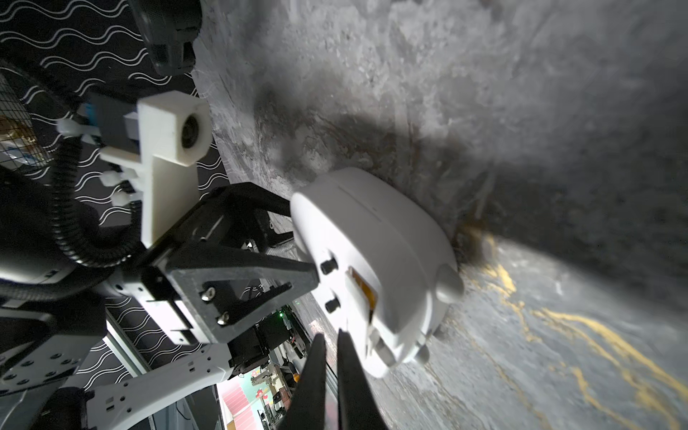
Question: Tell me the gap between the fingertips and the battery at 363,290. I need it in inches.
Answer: About 1 inch from the battery at 363,290.

